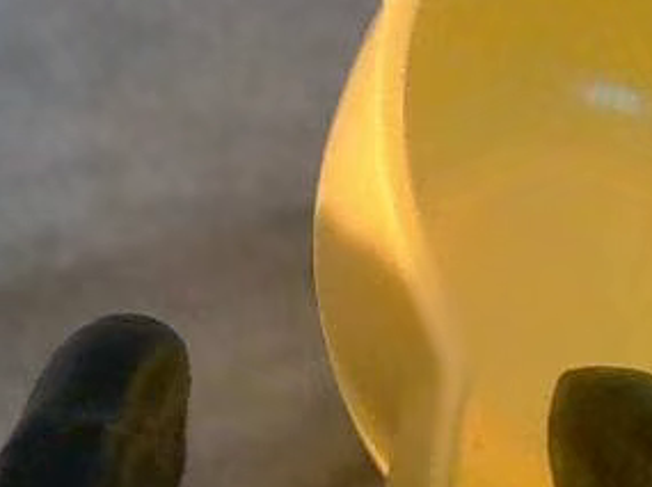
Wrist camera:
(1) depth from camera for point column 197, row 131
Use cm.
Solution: Approximately 14.2 centimeters.
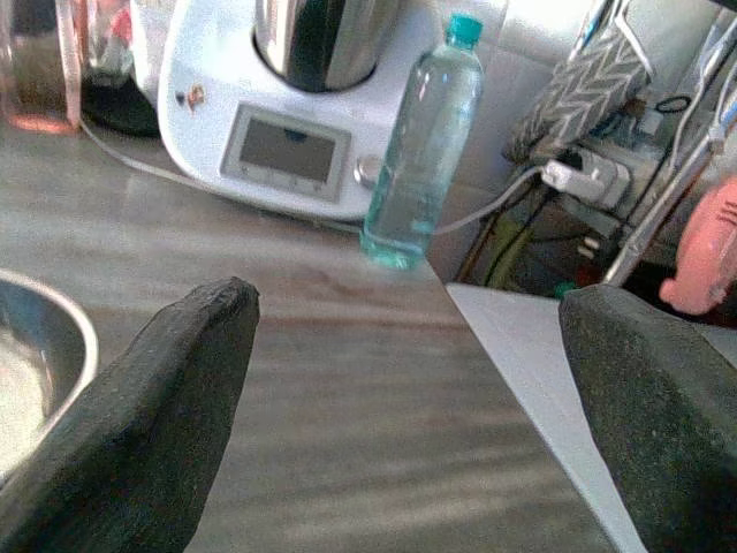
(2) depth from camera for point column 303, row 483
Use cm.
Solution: Approximately 21.4 centimeters.
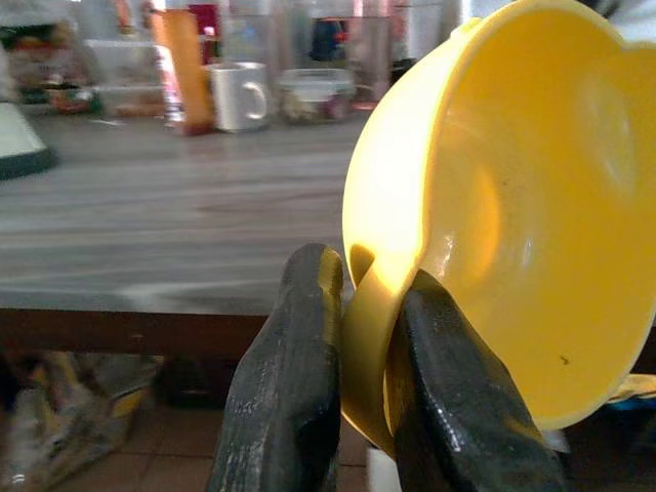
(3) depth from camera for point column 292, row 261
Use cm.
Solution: Approximately 8.5 centimeters.
